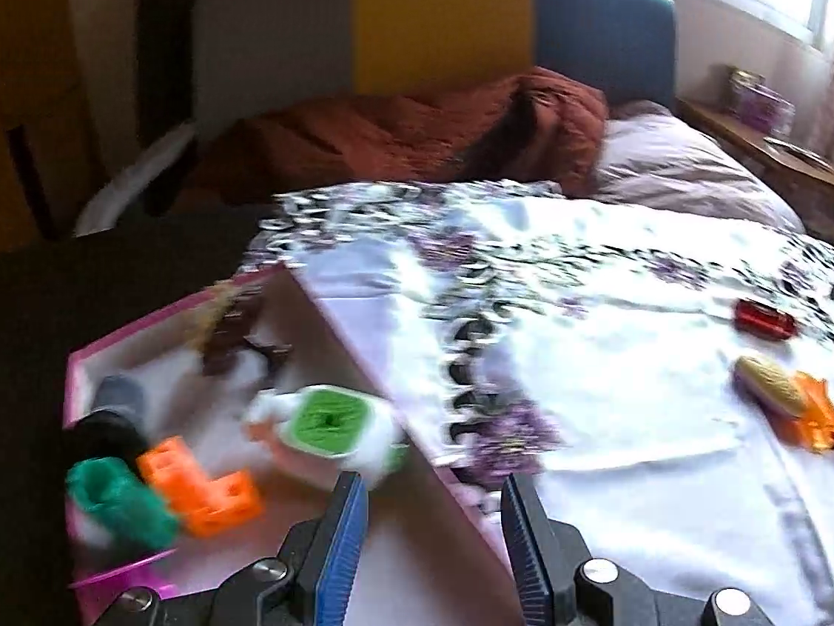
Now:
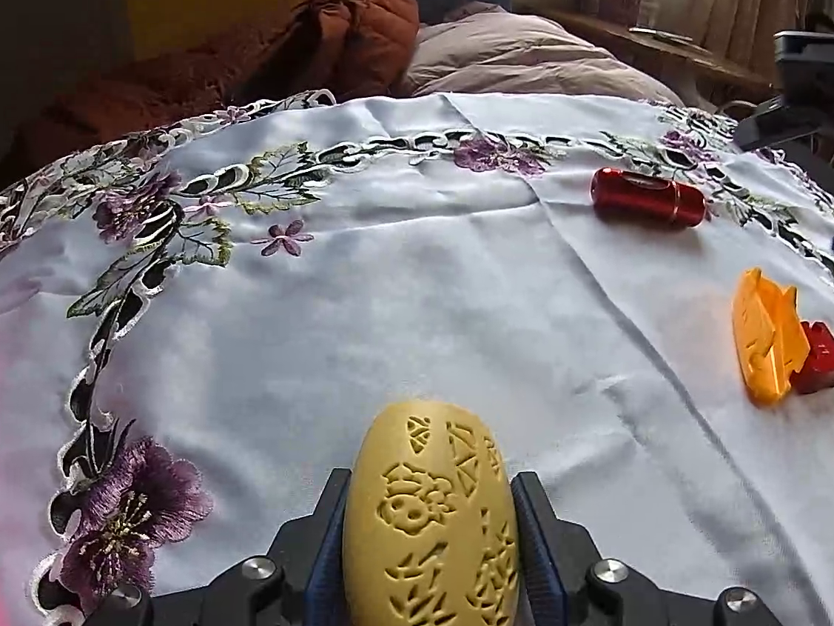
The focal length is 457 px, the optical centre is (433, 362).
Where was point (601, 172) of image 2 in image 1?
[739, 299]
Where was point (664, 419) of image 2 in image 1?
[758, 442]
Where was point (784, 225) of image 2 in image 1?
out of view
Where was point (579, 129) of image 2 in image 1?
[728, 255]
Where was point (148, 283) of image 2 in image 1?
[498, 314]
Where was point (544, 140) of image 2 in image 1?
[706, 264]
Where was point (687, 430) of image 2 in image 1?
[768, 453]
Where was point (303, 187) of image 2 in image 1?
[570, 272]
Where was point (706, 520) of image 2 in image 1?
[769, 489]
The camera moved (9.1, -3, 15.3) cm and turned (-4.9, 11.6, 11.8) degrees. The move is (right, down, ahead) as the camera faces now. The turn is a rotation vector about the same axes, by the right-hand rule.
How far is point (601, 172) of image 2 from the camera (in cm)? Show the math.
Same point in image 1: (739, 299)
Lens distortion: too large to triangulate
Depth by eye: about 22.9 cm
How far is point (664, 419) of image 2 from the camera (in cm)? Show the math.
Same point in image 1: (758, 442)
Lens distortion: too large to triangulate
Depth by eye: about 14.2 cm
